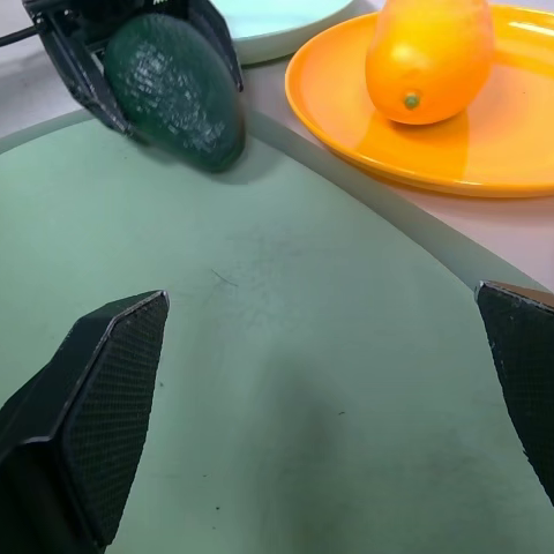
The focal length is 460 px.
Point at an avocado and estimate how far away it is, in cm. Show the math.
Position in the image: (173, 87)
Endpoints: (128, 21), (228, 166)
Size in pixels = √((228 − 128)² + (166 − 21)²) = 176 px
True size ≈ 8.3 cm
Distance = focal length × true size ÷ size in pixels = 460 × 8.3 ÷ 176 = 21.7 cm
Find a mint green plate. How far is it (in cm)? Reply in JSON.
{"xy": [329, 418], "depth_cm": 13.8}
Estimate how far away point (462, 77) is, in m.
0.200
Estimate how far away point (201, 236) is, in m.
0.194
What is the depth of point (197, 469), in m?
0.131
